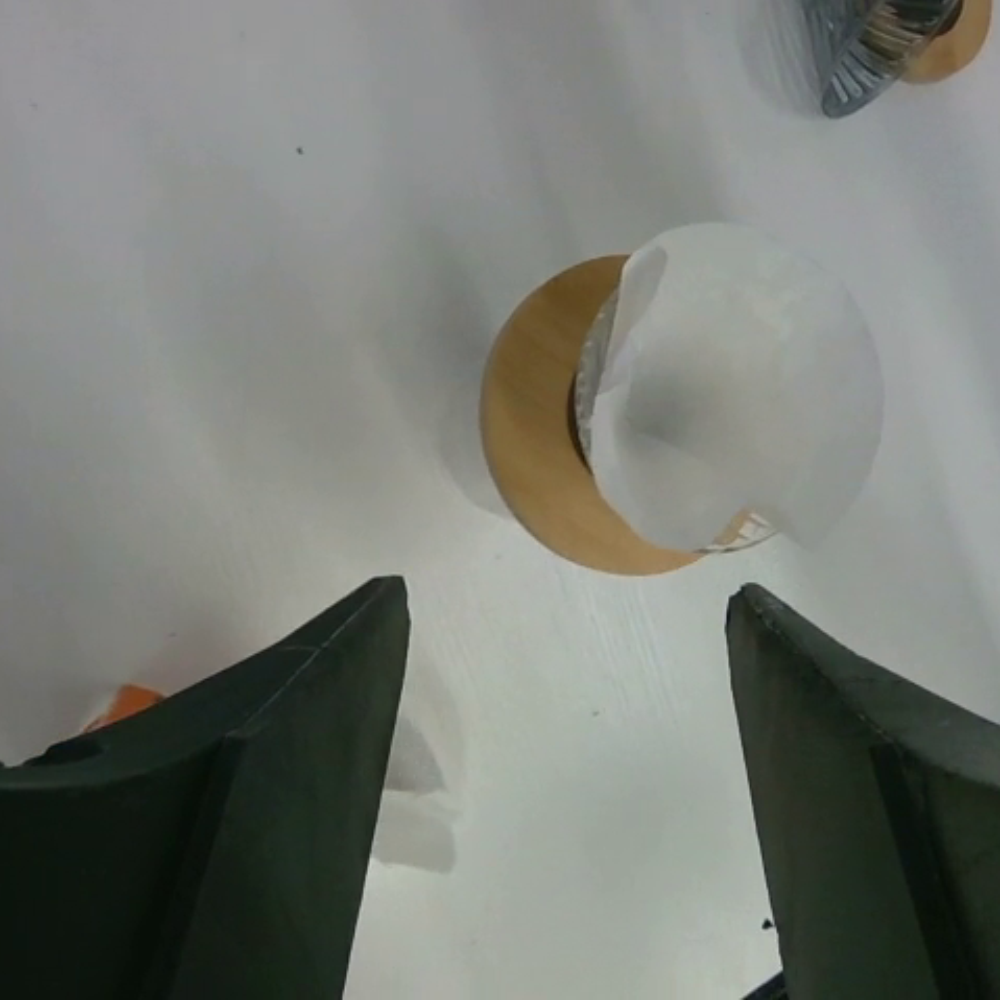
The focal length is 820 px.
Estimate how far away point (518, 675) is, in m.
0.441
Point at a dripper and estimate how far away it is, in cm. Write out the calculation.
Pixel: (531, 426)
Endpoints: (484, 436), (877, 360)
Size in the image = sqrt((877 - 484)**2 + (436 - 360)**2) = 400 px
Actual size ~ 13.3 cm
Depth = focal length * actual size / size in the image = 820 * 13.3 / 400 = 27.3 cm
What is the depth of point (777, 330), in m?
0.265
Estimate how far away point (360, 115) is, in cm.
40.7
